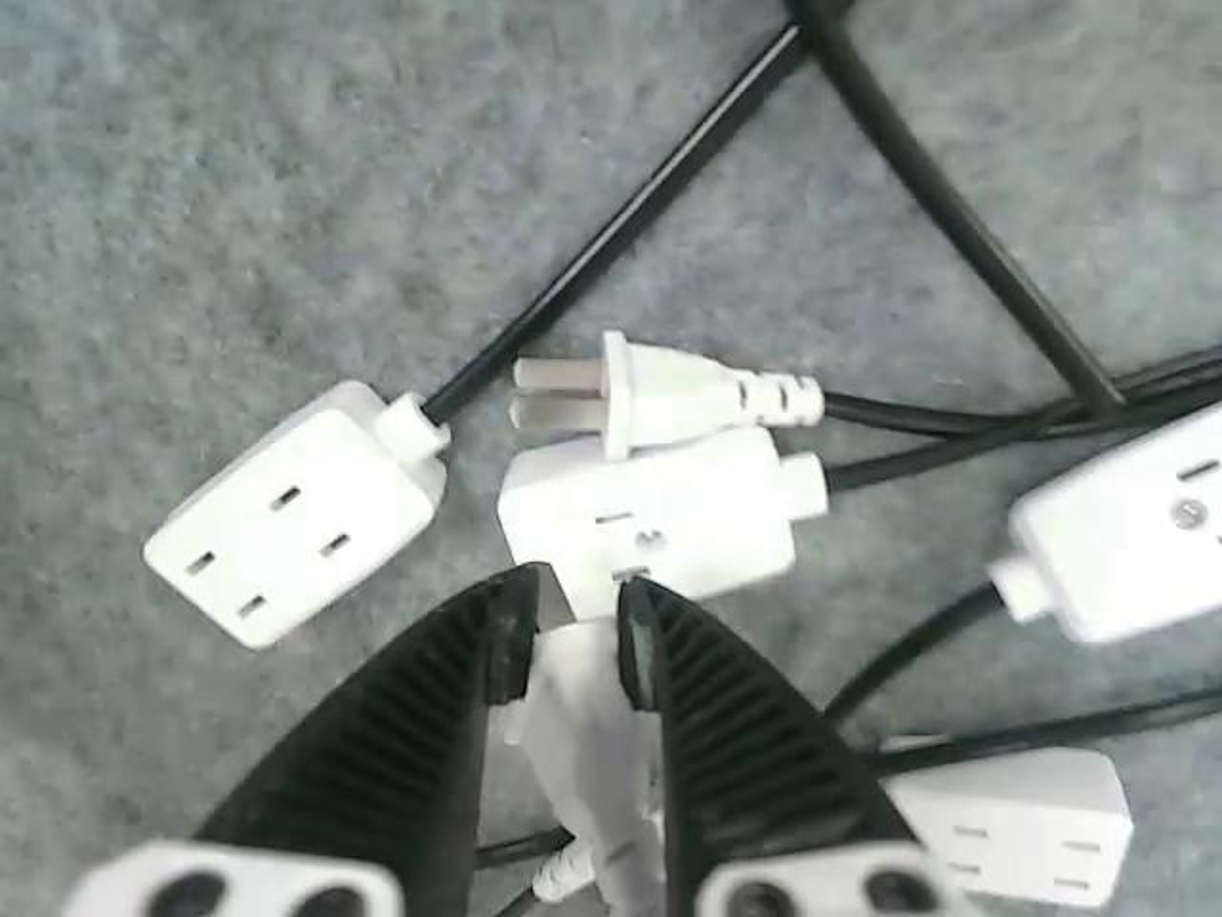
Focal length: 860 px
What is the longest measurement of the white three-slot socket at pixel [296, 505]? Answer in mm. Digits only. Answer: 54
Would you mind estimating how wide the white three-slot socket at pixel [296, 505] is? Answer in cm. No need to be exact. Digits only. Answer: 3
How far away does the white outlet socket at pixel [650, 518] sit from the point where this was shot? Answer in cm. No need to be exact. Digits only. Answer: 15
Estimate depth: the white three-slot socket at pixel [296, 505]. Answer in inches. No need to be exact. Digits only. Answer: 6
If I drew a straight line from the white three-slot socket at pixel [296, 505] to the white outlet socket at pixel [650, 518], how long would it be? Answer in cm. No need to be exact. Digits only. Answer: 6
